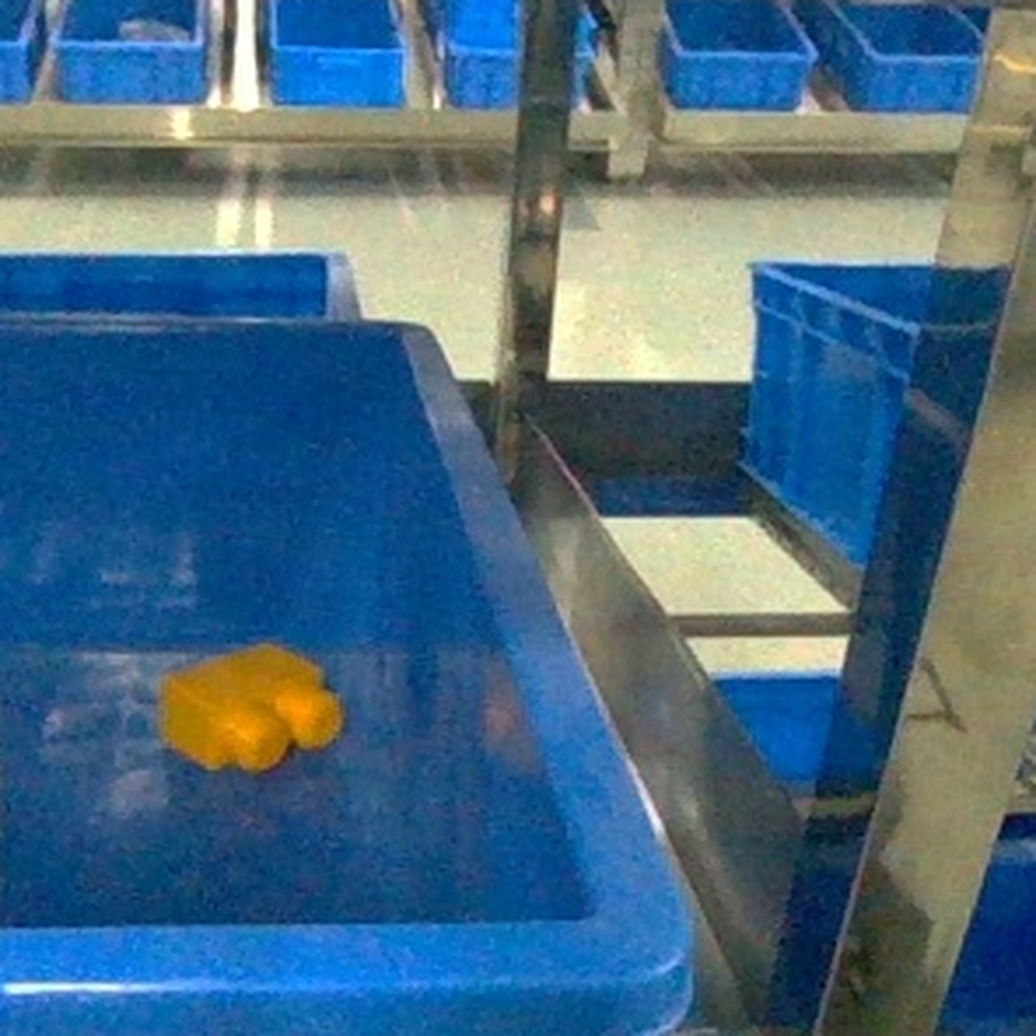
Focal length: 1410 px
| camera depth of the yellow block (millimeters) | 607 |
| estimated width of the yellow block (millimeters) | 75 |
